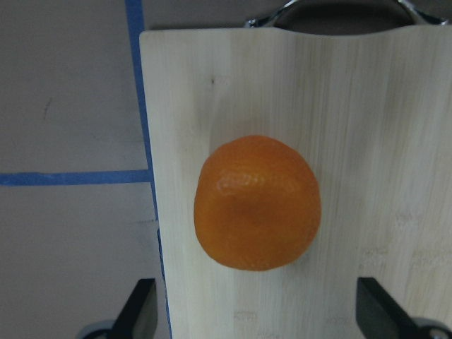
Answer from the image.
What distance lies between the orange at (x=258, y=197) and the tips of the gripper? 4.7 cm
